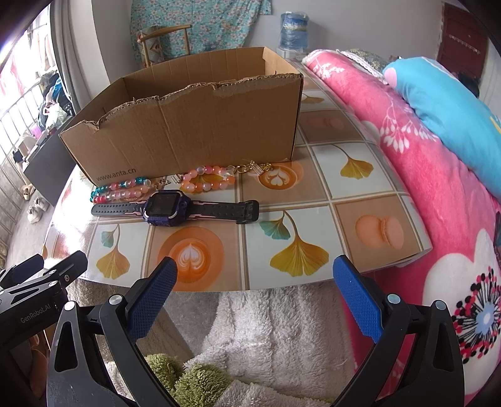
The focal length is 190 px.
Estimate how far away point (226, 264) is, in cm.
14.6
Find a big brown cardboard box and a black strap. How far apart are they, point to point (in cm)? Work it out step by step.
Big brown cardboard box: pixel (225, 108), depth ≈ 12.5 cm
Black strap: pixel (244, 212), depth ≈ 17.2 cm
Difference across the image ≈ 7.7 cm
Depth difference = 17.2 - 12.5 = 4.7 cm
Total distance = sqrt(difference across the image^2 + depth difference^2) = sqrt(7.7^2 + 4.7^2) = 9.0 cm
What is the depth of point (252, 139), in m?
0.153
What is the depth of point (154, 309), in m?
0.074
